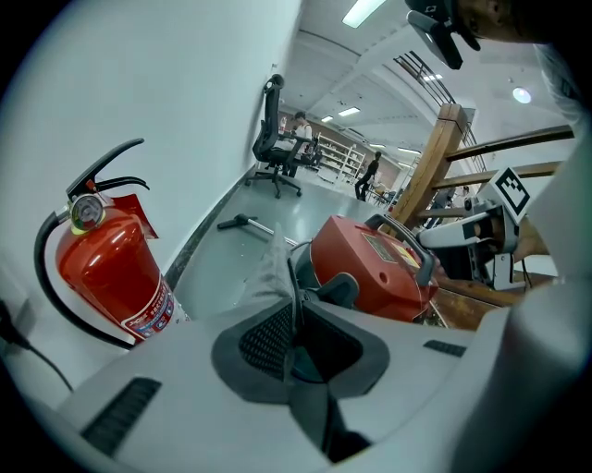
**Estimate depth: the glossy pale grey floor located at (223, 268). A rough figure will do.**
Around 543 mm.

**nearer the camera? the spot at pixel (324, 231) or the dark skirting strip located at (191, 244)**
the spot at pixel (324, 231)

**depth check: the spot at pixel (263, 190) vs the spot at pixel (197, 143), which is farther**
The spot at pixel (263, 190) lies farther out.

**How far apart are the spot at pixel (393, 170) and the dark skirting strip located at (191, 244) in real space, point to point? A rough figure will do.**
Around 6288 mm, point to point.

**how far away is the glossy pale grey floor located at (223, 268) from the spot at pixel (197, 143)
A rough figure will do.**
It's about 494 mm.

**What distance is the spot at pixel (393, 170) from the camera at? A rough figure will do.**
Roughly 4470 mm.

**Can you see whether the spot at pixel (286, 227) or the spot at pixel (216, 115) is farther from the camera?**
It would be the spot at pixel (286, 227).

